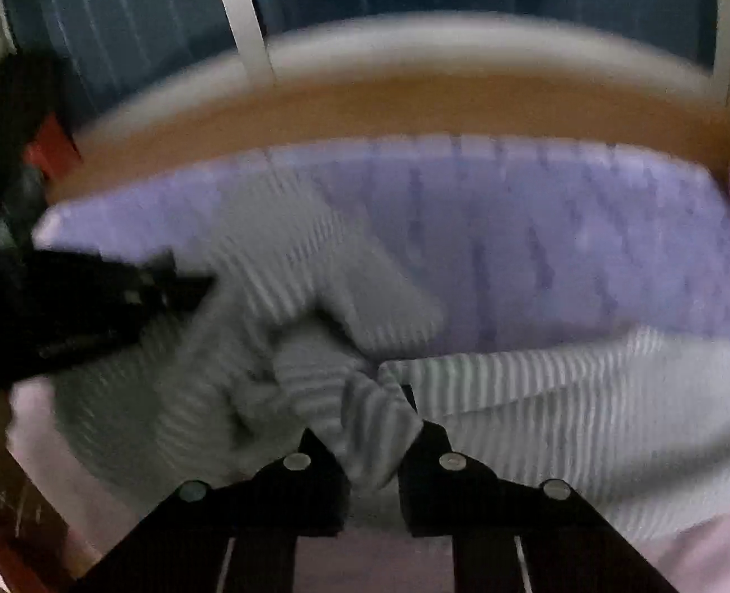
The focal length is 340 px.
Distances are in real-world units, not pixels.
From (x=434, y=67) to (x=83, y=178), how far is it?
2.202 feet

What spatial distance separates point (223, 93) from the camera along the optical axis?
0.43m

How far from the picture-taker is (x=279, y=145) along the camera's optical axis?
0.35 m

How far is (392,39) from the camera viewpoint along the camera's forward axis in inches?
12.81

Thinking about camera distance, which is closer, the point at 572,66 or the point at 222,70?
the point at 572,66

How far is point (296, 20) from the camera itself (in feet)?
1.07

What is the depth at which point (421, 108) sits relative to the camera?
30.0cm

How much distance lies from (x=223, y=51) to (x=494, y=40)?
366 millimetres

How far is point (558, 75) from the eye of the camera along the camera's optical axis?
0.29 m

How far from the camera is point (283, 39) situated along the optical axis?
0.34 metres

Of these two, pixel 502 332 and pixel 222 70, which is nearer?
pixel 502 332

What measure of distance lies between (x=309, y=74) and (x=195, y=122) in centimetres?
17.4

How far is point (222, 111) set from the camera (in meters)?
0.39

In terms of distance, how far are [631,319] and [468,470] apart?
0.19m

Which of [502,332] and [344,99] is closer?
[502,332]

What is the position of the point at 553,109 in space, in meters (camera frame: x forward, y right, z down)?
(0.259, 0.181, -0.181)

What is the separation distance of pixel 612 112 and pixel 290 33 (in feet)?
1.26

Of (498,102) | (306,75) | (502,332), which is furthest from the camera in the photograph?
(306,75)

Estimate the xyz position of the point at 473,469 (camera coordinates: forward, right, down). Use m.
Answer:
(0.075, 0.027, 0.043)

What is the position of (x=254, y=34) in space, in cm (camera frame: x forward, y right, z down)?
(33.4, -14.3, -34.3)

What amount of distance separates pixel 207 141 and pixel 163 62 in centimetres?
21.4

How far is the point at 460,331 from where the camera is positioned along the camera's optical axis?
7.87 inches

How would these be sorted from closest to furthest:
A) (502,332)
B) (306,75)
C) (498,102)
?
(502,332) → (498,102) → (306,75)
